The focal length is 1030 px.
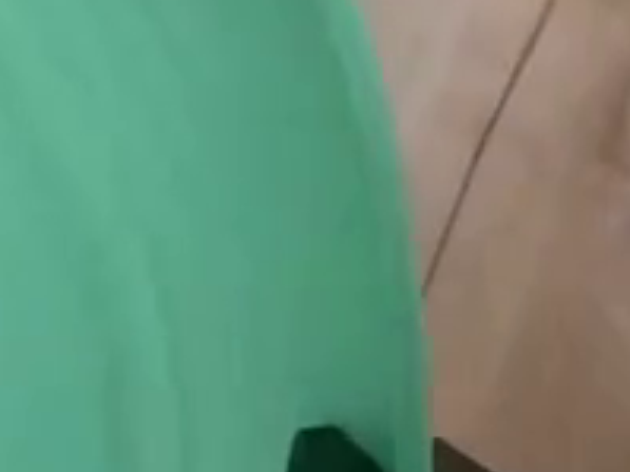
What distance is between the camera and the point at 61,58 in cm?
13.4

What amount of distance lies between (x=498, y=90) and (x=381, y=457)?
0.106 m

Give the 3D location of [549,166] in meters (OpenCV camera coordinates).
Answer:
(0.043, -0.012, 0.190)

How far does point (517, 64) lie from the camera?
0.617ft

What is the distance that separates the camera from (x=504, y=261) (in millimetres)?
190

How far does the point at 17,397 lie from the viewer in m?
0.142

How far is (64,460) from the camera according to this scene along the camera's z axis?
141 millimetres

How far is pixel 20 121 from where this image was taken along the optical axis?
13.8 centimetres

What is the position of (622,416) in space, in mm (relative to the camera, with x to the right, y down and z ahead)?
(58, 34, 195)

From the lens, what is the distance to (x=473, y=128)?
0.615ft

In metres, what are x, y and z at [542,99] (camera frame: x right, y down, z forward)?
(0.041, -0.024, 0.189)

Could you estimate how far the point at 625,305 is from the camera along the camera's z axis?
194 millimetres

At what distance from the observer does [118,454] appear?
0.458ft
